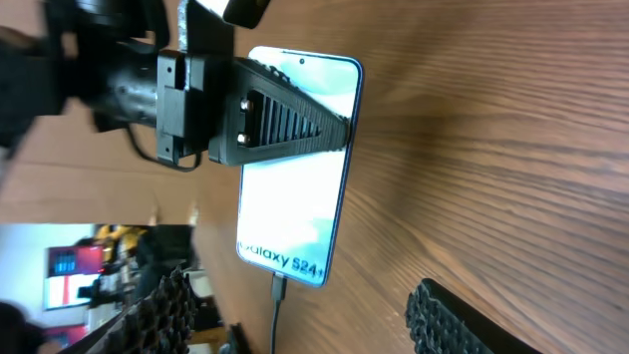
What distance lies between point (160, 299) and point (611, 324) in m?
0.238

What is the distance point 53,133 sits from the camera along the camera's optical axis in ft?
2.186

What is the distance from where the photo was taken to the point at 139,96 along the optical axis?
0.687 feet

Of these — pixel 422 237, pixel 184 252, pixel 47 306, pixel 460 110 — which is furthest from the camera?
pixel 184 252

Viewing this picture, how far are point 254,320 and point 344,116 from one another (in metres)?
0.490

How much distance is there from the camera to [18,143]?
20.4cm

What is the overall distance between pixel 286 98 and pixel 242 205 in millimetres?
87

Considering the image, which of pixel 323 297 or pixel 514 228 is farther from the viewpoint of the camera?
pixel 323 297

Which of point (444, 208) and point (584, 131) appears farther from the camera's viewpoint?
point (444, 208)

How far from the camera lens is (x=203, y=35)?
19.6cm

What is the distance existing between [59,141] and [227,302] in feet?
1.630

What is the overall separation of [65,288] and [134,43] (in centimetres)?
257.3

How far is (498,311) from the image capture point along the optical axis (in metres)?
0.234

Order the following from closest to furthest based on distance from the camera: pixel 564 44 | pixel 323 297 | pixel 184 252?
pixel 564 44
pixel 323 297
pixel 184 252

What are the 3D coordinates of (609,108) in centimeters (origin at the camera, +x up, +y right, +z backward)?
(4.1, 17.4, -19.2)

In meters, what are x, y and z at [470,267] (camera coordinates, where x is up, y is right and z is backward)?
(-0.071, 0.122, -0.254)

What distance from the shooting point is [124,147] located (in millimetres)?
753

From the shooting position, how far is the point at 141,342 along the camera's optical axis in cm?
6.3

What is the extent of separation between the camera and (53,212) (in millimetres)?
731

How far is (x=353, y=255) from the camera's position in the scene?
365 mm

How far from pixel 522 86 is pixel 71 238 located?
3659 millimetres

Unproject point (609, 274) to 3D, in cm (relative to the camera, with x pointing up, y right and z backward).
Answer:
(-5.6, 16.9, -18.7)
